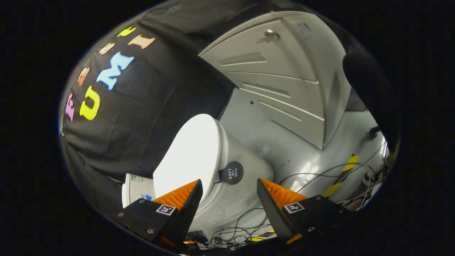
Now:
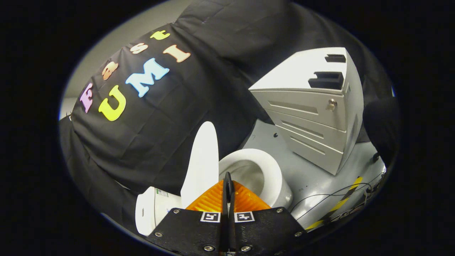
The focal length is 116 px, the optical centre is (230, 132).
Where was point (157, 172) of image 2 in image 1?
[140, 158]
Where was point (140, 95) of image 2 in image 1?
[110, 88]
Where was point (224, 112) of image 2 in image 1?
[194, 85]
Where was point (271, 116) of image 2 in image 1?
[231, 79]
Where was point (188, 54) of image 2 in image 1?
[153, 39]
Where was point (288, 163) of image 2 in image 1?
[265, 133]
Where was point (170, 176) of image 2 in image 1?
[152, 159]
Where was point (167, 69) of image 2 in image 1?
[132, 57]
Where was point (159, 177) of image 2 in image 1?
[143, 163]
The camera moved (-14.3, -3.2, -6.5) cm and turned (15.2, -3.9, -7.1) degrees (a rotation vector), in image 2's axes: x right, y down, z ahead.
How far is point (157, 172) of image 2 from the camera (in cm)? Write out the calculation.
Match in image 1: (140, 158)
Lens distortion: too large to triangulate
Depth by eye ≈ 82.6 cm
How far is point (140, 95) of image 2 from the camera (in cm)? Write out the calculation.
Match in image 1: (110, 88)
Lens distortion: too large to triangulate
Depth by eye ≈ 71.7 cm
